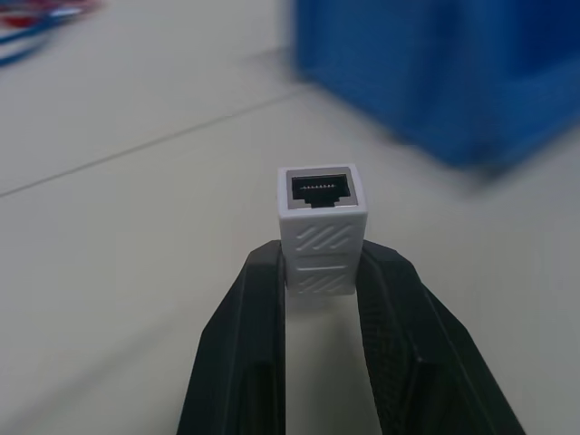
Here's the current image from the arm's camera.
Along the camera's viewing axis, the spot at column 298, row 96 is 22.8 centimetres out.
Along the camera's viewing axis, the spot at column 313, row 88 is 23.4 centimetres out.
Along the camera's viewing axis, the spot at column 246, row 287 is 7.2 centimetres out.
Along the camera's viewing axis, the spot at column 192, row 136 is 19.7 centimetres out.
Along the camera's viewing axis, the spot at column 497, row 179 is 17.4 centimetres out.
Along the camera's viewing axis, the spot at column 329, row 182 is 8.8 centimetres out.
